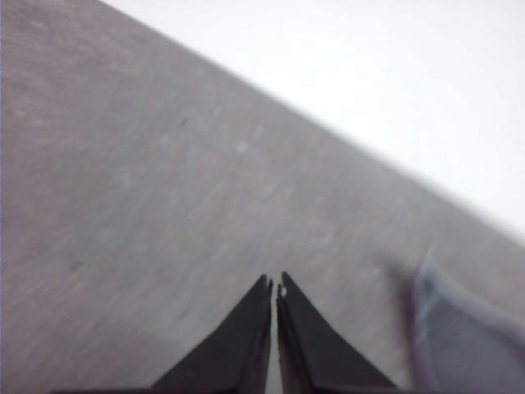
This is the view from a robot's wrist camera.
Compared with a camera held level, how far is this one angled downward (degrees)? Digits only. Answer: 32
